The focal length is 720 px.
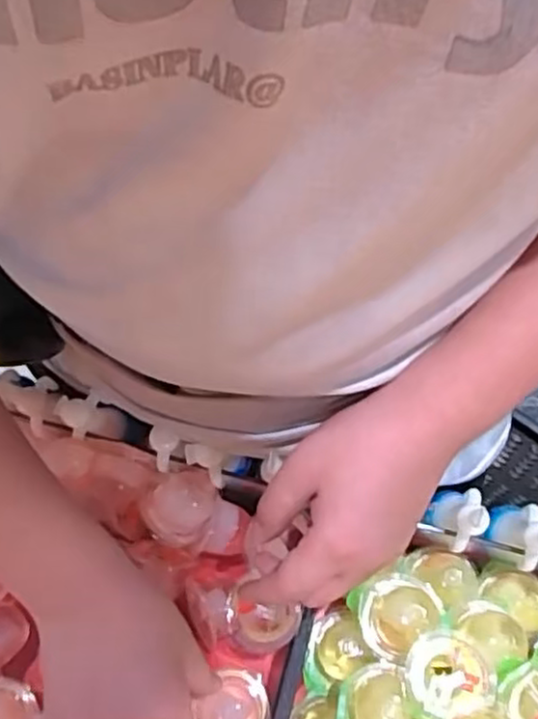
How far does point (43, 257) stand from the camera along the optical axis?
0.32 meters

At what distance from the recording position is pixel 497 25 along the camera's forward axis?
196 mm

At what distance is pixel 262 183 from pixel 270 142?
17 mm

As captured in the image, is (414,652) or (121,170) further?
(414,652)

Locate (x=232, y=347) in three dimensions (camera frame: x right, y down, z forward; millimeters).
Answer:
(-16, -5, 325)

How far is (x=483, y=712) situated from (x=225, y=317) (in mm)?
299

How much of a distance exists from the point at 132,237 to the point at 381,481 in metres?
0.18

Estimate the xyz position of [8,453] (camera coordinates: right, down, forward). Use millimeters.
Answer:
(-137, 49, 371)

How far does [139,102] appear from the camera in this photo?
0.776 ft

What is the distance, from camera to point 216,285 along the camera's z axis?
29.5cm

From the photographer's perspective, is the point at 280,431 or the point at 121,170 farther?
the point at 280,431

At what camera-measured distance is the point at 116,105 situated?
9.29 inches

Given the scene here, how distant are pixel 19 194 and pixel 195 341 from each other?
0.10 meters

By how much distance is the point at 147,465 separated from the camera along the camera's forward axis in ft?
1.73

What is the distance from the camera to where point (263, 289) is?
0.953ft

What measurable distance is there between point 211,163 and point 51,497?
0.22 m

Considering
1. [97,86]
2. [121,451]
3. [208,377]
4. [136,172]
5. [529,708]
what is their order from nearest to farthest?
[97,86]
[136,172]
[208,377]
[529,708]
[121,451]

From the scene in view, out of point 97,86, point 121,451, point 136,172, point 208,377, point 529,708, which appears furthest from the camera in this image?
point 121,451

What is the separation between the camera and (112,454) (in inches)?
20.40

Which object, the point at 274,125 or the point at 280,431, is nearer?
the point at 274,125

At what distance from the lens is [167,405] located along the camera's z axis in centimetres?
42.3

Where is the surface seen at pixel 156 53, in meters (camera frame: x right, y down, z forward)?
(-0.034, -0.092, 0.222)

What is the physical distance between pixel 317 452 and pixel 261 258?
0.14m
